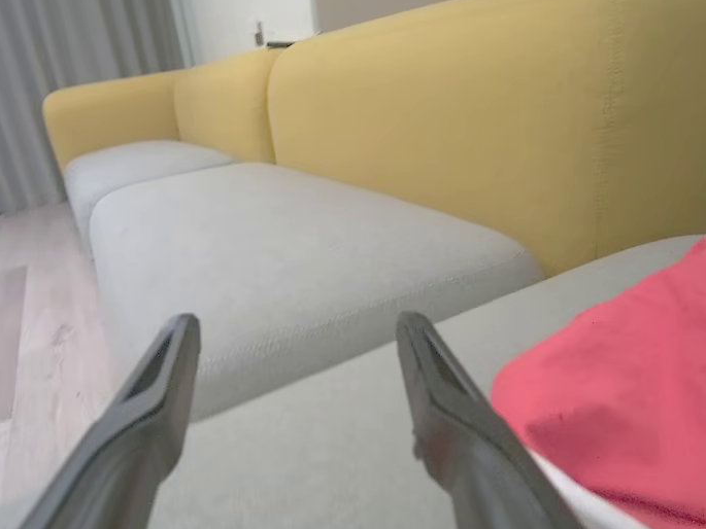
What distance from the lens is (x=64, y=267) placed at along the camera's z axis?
1.847m

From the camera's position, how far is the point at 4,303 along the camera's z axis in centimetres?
156.8

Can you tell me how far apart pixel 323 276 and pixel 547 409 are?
0.394 metres

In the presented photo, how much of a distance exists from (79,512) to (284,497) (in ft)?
0.782

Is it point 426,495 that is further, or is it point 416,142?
point 416,142

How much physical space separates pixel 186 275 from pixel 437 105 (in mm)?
534

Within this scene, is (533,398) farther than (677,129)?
No

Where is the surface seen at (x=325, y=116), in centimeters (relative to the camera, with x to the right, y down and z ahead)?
(-6.9, -36.3, 126.0)

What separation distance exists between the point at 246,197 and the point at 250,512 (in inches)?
32.36

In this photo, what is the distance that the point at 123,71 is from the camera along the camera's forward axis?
3065 mm

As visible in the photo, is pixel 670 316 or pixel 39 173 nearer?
pixel 670 316

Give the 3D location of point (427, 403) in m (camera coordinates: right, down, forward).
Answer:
(0.013, 0.024, 0.087)

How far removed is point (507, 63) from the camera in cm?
77.3

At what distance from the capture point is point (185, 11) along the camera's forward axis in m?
2.908

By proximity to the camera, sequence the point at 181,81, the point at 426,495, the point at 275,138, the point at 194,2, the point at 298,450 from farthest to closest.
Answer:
the point at 194,2 → the point at 181,81 → the point at 275,138 → the point at 298,450 → the point at 426,495

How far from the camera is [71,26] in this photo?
286.5 cm

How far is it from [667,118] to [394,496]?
0.666 m

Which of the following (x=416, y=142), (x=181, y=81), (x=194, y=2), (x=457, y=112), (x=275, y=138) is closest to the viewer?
(x=457, y=112)

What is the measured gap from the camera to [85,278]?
169.6cm

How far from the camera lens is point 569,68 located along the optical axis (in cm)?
69.7

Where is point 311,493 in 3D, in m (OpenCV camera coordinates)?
(-0.023, 0.129, 0.275)

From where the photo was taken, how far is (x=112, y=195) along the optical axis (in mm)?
1286

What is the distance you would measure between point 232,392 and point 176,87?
2240 mm
